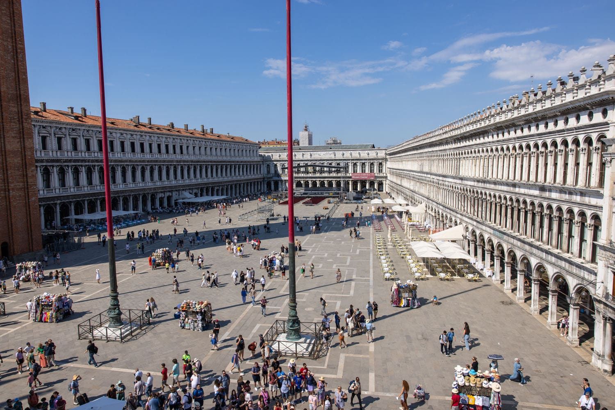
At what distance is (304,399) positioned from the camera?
14.5 meters

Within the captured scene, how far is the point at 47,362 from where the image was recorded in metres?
16.5

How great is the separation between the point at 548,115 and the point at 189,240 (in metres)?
35.5

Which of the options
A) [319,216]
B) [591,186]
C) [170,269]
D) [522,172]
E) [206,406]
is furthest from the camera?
[319,216]

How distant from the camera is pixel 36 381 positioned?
14992 millimetres

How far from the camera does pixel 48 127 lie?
160 feet

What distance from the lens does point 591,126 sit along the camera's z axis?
16.9 meters

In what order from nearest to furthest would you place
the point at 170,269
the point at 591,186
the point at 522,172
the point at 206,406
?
the point at 206,406
the point at 591,186
the point at 522,172
the point at 170,269

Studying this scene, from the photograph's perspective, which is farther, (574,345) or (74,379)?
(574,345)

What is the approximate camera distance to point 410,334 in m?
19.5

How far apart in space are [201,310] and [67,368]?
20.0ft

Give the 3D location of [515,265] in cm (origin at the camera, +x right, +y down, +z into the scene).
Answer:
(1442, 423, 2766)

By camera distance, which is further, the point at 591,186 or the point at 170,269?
the point at 170,269

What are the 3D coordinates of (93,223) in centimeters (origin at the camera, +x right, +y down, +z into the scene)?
(-2834, 247, 5278)

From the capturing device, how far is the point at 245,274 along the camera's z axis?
27766 mm

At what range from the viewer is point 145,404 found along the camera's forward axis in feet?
44.7

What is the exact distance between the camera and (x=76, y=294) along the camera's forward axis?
2602 cm

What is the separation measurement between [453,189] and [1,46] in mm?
41583

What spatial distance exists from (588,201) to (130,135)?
63.3 metres

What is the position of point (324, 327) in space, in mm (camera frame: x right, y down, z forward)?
(800, 5752, 18719)

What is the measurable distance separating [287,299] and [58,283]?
17.0 metres

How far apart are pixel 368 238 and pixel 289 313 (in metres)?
29.5

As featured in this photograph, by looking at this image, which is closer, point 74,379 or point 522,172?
point 74,379
